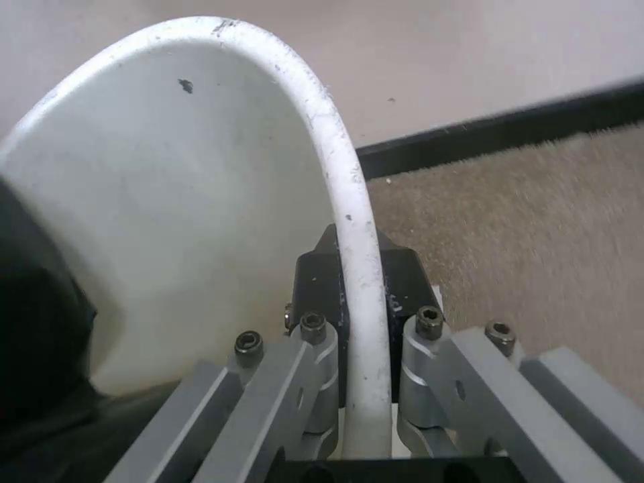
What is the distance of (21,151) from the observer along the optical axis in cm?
18.4

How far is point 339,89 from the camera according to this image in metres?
0.43
